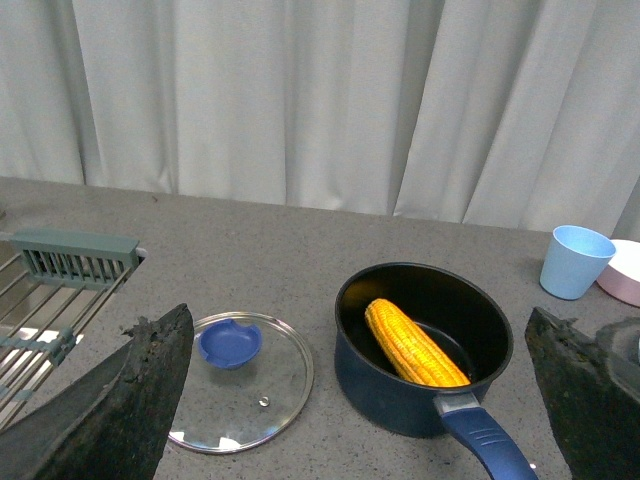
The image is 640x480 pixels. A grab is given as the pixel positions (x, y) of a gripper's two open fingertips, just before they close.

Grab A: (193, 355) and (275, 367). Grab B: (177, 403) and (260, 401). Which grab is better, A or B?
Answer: A

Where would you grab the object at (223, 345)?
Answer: [[193, 370], [272, 358]]

